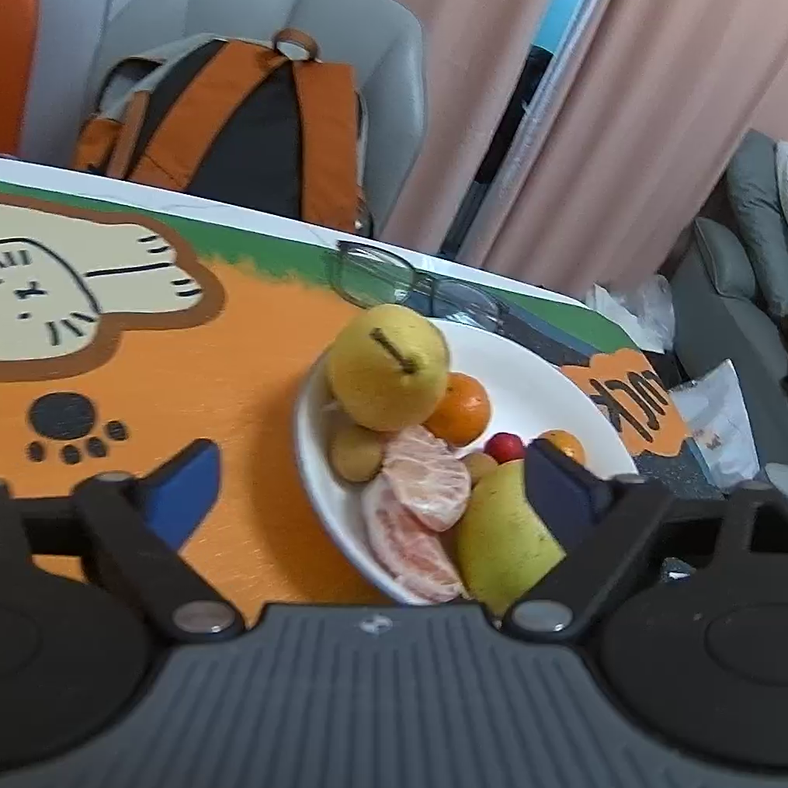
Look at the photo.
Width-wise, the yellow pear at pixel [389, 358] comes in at 5.7 cm.
